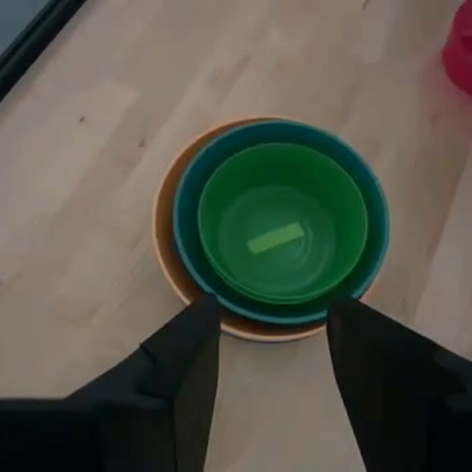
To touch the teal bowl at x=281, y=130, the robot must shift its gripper 2.1 centimetres right, 2.4 centimetres up and 23.2 centimetres forward.
